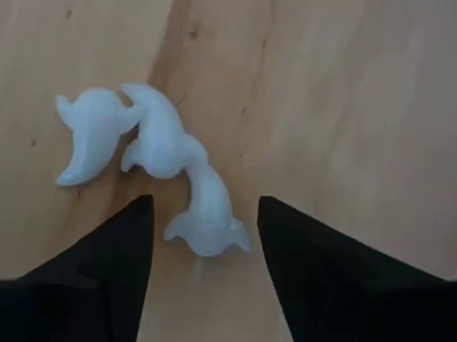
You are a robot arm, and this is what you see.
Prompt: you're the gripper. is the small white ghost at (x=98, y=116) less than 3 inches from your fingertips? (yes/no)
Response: Yes

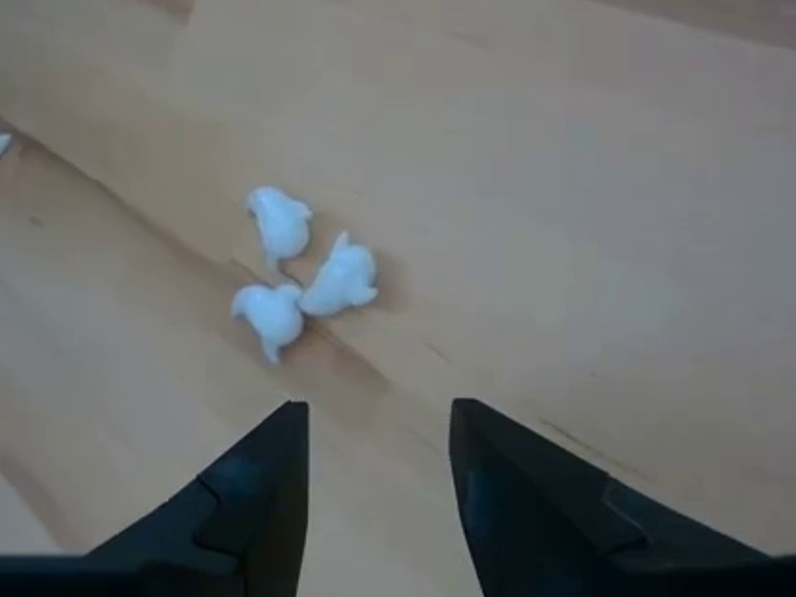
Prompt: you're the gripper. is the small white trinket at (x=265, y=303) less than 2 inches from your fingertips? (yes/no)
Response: No

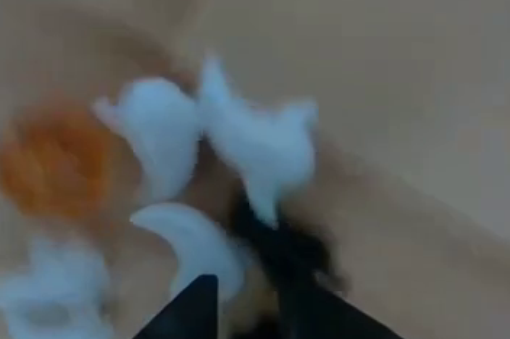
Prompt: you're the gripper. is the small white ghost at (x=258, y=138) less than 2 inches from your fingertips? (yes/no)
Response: Yes

